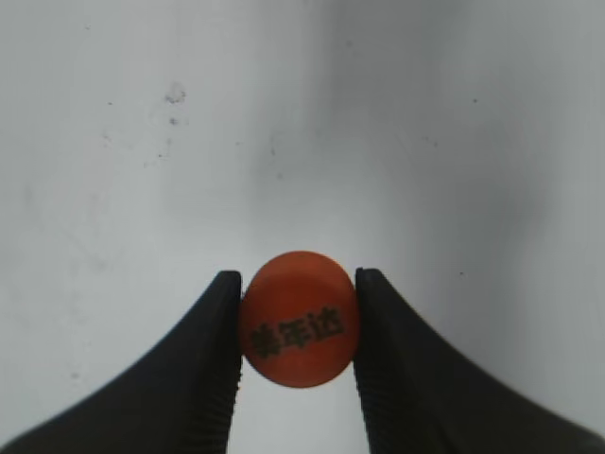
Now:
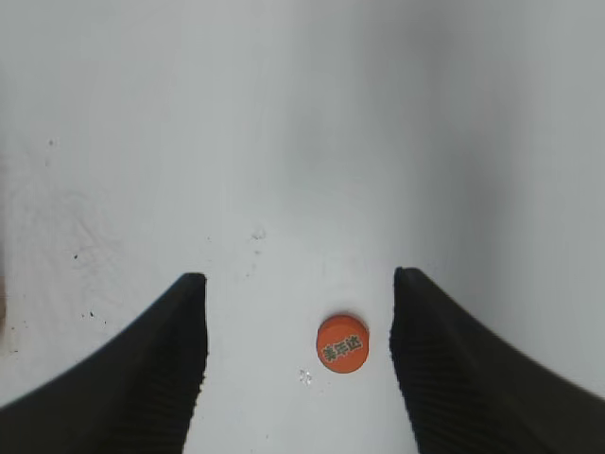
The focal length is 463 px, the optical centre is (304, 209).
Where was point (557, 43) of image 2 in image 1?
out of view
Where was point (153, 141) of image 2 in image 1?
out of view
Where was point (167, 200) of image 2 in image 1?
[29, 36]
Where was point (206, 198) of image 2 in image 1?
[89, 32]
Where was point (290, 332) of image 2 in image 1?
[227, 238]
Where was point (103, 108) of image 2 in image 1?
out of view
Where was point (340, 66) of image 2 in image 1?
out of view
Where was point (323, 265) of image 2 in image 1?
[273, 138]
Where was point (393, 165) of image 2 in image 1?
out of view
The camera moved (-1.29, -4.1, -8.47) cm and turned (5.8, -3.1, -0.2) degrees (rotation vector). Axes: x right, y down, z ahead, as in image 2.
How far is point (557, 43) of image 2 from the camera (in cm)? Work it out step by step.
Match in image 1: out of view, so can't triangulate
Estimated depth ≈ 23.8 cm
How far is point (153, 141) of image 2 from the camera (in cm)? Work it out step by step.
Match in image 1: out of view, so can't triangulate
Estimated depth ≈ 26.7 cm
